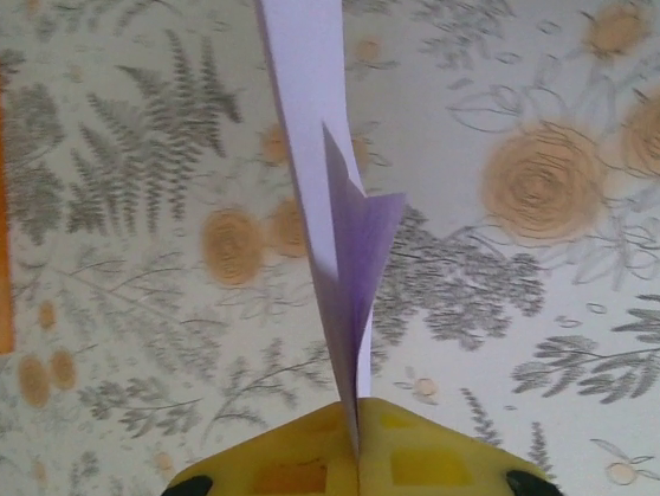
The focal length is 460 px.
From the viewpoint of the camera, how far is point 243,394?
0.239m

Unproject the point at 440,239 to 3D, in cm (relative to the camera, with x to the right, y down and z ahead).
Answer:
(4.4, -0.3, 18.1)

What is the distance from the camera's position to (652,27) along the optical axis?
14.1 centimetres

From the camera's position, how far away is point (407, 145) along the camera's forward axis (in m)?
0.185

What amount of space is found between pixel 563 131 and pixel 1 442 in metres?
0.444

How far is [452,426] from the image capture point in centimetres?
18.3

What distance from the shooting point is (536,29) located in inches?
6.24

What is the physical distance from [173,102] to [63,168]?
10.7 centimetres

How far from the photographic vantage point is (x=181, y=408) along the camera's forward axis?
263 millimetres

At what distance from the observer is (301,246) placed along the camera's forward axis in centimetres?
21.4

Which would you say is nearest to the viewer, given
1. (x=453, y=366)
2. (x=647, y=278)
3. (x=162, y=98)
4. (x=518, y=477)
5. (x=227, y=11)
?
(x=518, y=477)

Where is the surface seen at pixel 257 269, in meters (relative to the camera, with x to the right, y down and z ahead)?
(-0.035, 0.011, 0.228)

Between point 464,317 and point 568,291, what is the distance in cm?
3.9

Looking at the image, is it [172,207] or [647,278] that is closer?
[647,278]

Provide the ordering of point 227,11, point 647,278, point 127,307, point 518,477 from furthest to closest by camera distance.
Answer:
point 127,307 → point 227,11 → point 647,278 → point 518,477

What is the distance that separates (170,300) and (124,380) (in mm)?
69

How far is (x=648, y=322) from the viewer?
0.147 meters

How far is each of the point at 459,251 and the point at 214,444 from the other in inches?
6.77

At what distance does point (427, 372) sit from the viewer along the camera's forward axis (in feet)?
0.614

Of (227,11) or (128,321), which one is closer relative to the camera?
(227,11)

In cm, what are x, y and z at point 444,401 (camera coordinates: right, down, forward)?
(4.6, 6.3, 18.4)

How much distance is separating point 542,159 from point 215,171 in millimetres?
154

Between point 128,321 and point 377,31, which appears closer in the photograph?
point 377,31
